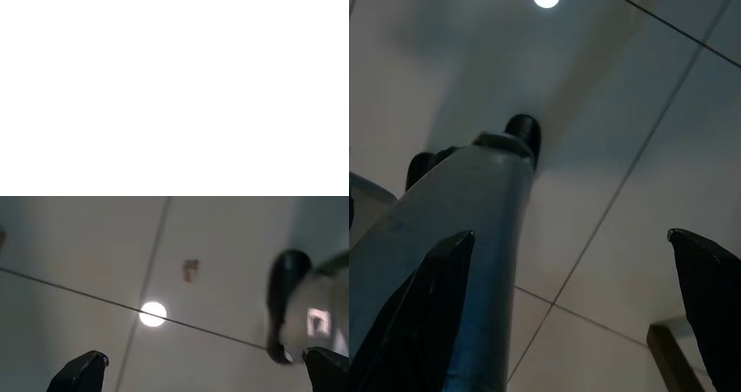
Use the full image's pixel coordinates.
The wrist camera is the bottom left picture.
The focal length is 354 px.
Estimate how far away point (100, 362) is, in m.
0.110
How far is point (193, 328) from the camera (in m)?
0.643
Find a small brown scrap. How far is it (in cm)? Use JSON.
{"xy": [191, 270], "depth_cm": 61.3}
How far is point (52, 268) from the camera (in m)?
0.633
